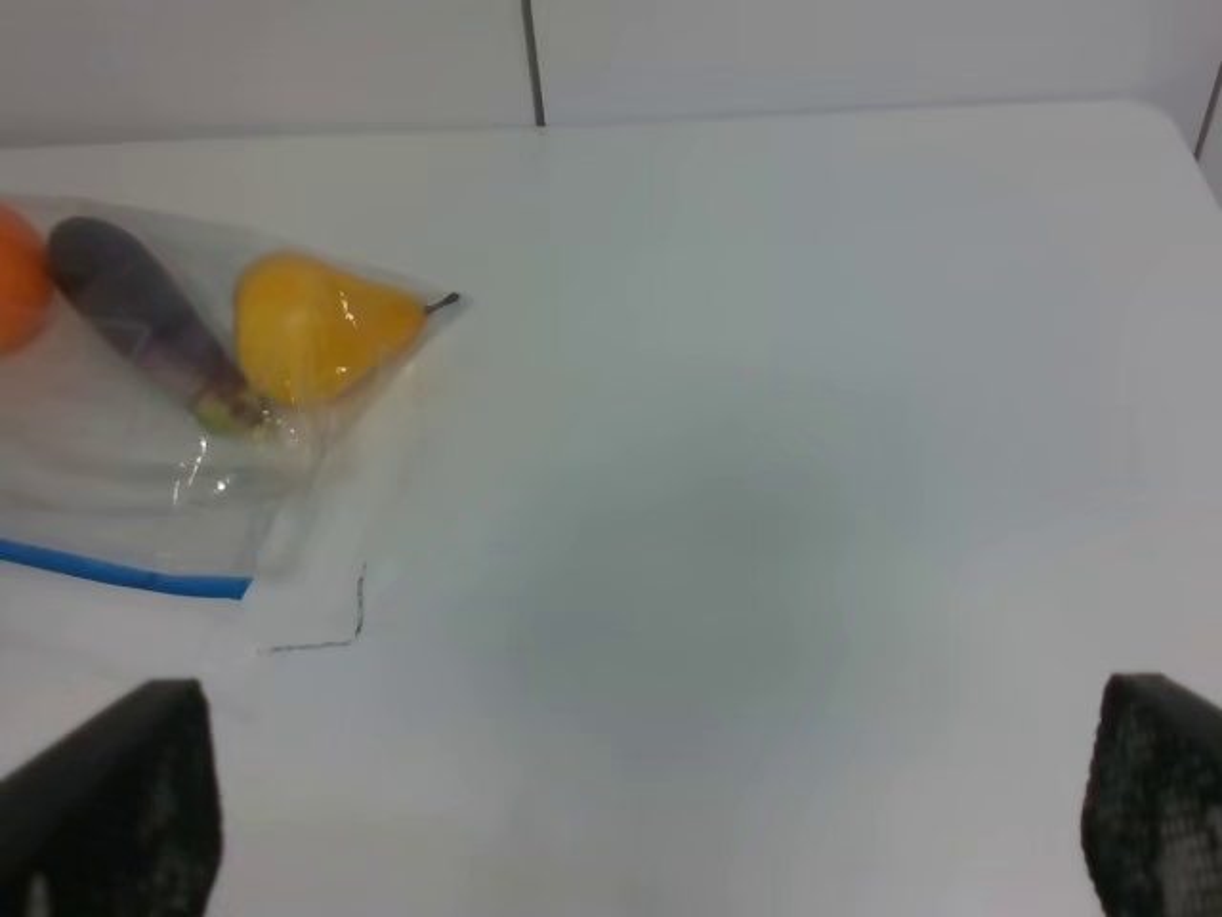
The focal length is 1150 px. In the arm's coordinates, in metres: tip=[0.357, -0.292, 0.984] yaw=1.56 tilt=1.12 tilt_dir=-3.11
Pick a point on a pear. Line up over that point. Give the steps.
Pear: pixel (316, 325)
Spot straight below the gripper: below the image
Offset right in the image ≈ -0.157 m
Offset up in the image ≈ 0.345 m
Image right, in the arm's axes = (cos(yaw), sin(yaw)) = (cos(1.56), sin(1.56)) = (0.011, 1.000)
Image up, in the arm's axes = (-sin(yaw), cos(yaw)) = (-1.000, 0.011)
Move = offset right × image right + offset up × image up = -0.157 × (0.011, 1.000) + 0.345 × (-1.000, 0.011) = (-0.347, -0.153) m
New position = tip + move = (0.357, -0.292) + (-0.347, -0.153) = (0.010, -0.445) m
Distance to move = √((-0.347)² + (-0.153)²) = 0.379 m
Lined up to begin with (within 0.02 m)? 0.379 ≥ 0.02, so no
